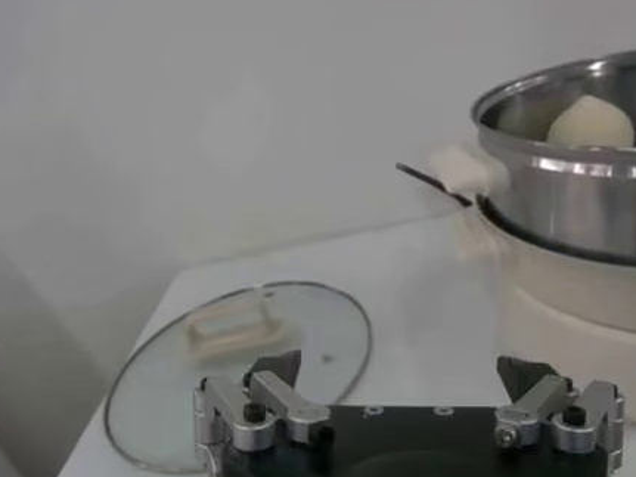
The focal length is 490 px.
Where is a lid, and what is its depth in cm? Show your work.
Pixel: (278, 318)
Endpoints: (108, 435), (361, 306)
Apparent size = √((361 − 108)² + (435 − 306)²) = 284 px
Actual size ≈ 27.6 cm
Depth = focal length × actual size / apparent size = 490 × 27.6 / 284 = 47.6 cm
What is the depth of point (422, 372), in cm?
44.9
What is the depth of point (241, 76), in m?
0.617
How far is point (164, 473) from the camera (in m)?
0.397
